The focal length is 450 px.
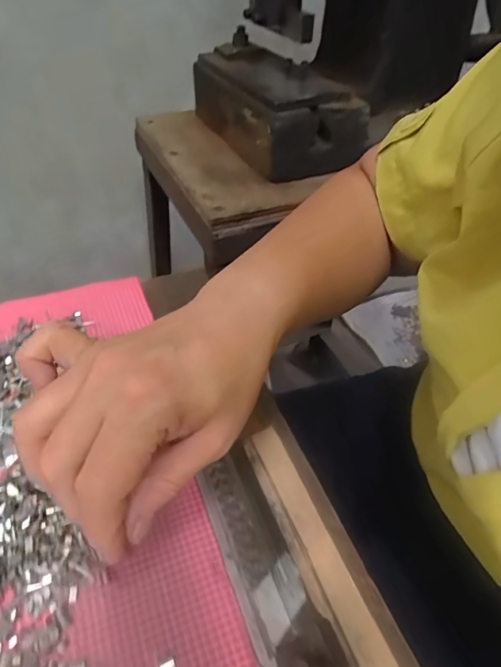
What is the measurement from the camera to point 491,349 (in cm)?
23.0

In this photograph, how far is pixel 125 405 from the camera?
0.17m

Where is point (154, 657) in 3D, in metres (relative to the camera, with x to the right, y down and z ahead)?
(-0.041, 0.139, 0.193)

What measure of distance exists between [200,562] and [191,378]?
3.97 inches

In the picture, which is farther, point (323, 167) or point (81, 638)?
point (323, 167)

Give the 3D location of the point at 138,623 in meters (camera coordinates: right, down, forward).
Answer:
(-0.051, 0.131, 0.203)

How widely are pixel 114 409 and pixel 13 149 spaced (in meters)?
1.02

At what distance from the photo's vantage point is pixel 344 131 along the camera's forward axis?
0.50 meters

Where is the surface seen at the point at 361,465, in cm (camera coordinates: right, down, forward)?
(11.5, 13.7, 46.6)

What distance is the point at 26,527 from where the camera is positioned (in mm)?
218

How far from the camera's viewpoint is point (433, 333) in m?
0.26

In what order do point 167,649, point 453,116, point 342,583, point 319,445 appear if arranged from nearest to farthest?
1. point 167,649
2. point 342,583
3. point 453,116
4. point 319,445

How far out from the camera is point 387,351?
68.4cm

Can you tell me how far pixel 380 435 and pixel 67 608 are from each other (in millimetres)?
351

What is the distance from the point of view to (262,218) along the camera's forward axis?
47.7 cm

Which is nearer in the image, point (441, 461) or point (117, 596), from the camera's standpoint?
point (117, 596)

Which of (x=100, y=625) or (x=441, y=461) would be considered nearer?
(x=100, y=625)

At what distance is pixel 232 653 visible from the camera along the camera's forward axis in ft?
0.64

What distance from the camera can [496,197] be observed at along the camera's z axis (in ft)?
0.67

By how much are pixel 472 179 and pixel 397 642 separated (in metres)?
0.22

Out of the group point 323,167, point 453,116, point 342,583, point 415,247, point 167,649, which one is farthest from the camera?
point 323,167

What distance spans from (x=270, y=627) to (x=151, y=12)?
957 millimetres

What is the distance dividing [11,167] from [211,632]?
1.07 m
